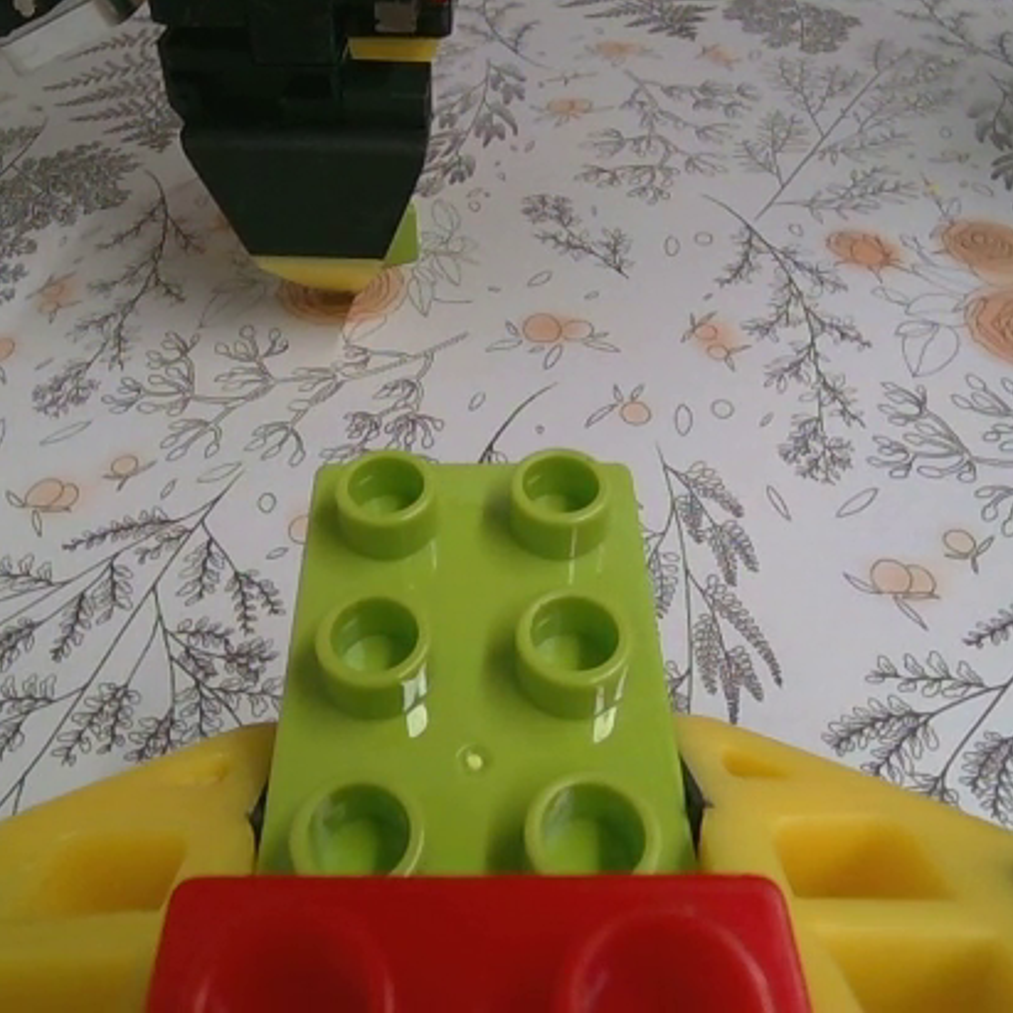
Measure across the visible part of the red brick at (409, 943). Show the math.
Actual span ≈ 3.6 cm
Edge pixels: (161, 943), (794, 943)
Span in the image = 794 − 161 = 633 px
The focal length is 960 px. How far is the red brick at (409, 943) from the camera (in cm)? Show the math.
Distance from the camera = focal length × actual span ÷ span in the image = 960 × 3.6 ÷ 633 = 5.5 cm
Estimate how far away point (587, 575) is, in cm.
8.6
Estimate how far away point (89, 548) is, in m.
0.228
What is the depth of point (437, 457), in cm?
24.4
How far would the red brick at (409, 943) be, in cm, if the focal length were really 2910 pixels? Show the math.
Distance from the camera = focal length × actual span ÷ span in the image = 2910 × 3.6 ÷ 633 = 16.5 cm
